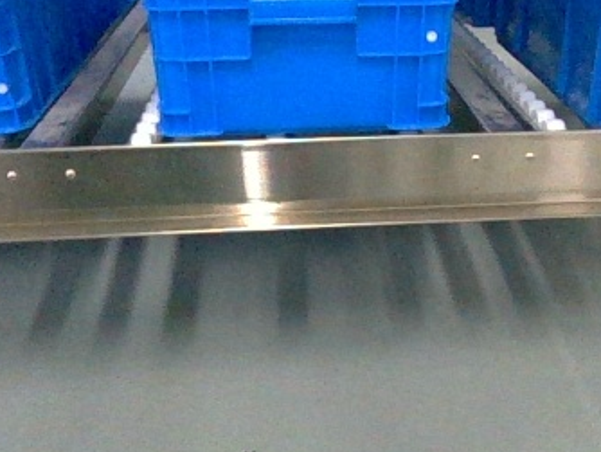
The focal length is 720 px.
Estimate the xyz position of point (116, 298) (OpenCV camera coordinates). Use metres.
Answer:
(-0.287, 0.114, 1.133)

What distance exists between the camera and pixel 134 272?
46.68 inches

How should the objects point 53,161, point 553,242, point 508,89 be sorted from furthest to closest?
1. point 553,242
2. point 508,89
3. point 53,161

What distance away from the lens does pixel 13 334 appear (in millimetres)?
1069

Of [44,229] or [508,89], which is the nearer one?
[44,229]

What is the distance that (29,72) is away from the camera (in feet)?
2.807

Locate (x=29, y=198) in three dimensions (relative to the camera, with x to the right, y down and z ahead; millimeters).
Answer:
(-280, -27, 763)

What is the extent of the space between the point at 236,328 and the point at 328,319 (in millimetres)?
137

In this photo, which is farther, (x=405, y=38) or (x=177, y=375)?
(x=177, y=375)

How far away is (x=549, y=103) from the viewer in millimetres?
965

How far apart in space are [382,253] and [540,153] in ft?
1.573

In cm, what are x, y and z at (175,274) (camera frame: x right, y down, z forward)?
(-20.3, 8.0, 118.2)

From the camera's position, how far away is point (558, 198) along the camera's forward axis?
0.788 m

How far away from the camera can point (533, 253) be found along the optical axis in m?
1.196

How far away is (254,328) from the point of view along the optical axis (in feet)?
3.499

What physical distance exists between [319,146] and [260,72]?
0.346ft

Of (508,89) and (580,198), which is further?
(508,89)

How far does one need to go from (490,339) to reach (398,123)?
394mm

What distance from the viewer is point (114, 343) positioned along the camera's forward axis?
1049 mm

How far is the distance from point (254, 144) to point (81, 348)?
479 mm

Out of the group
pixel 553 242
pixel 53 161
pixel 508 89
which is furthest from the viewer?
pixel 553 242

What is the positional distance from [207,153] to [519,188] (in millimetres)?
334

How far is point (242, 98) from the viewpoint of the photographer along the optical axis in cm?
79.1
